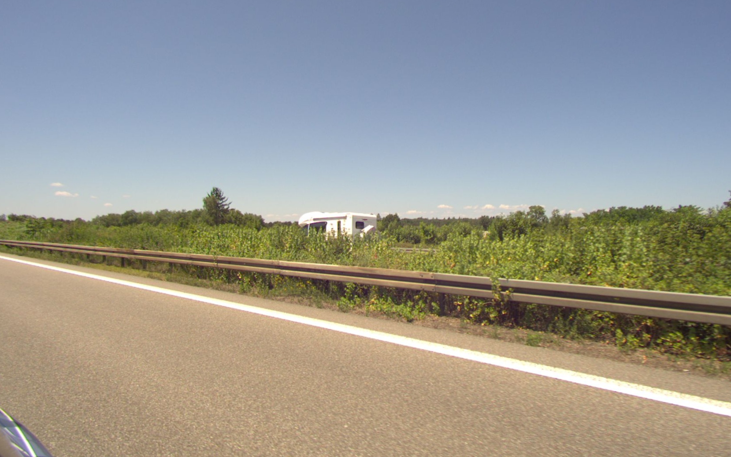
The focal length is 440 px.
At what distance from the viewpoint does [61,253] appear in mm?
21210

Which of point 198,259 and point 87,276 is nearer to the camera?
point 198,259

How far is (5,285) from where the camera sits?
1198cm

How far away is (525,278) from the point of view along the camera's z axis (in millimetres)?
6026

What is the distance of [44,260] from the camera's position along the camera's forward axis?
20.8 m

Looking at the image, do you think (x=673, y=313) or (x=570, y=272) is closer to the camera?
(x=673, y=313)

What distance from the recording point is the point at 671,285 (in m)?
4.99

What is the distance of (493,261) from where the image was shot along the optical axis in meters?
7.52

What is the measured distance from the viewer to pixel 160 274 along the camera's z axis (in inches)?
542

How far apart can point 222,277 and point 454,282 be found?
284 inches

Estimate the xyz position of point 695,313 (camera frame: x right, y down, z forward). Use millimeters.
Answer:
(3542, 881, 4677)

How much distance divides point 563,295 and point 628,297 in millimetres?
721

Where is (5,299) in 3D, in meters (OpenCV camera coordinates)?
(-7.70, 1.46, 9.57)

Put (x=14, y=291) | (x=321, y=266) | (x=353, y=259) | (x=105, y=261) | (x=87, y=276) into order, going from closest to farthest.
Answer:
(x=321, y=266), (x=353, y=259), (x=14, y=291), (x=87, y=276), (x=105, y=261)

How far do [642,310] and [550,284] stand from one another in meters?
1.05

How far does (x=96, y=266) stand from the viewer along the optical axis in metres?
17.1

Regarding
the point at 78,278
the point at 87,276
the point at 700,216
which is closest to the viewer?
the point at 78,278

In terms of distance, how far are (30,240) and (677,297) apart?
31.2 meters

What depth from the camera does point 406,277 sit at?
7.26 m

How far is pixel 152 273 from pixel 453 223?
28.8 metres

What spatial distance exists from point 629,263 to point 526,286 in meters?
1.62

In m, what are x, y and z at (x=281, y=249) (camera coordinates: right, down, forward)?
(-2.19, 0.53, 11.47)

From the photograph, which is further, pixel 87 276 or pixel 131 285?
pixel 87 276
